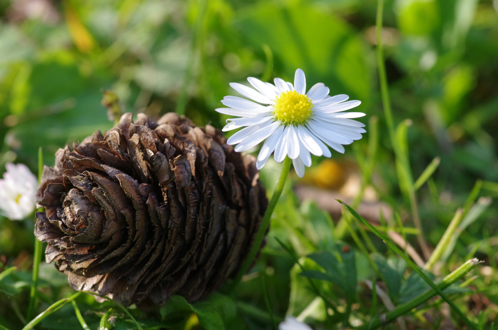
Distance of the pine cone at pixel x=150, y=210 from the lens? about 9.1 centimetres
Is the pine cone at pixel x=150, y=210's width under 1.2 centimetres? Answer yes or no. no
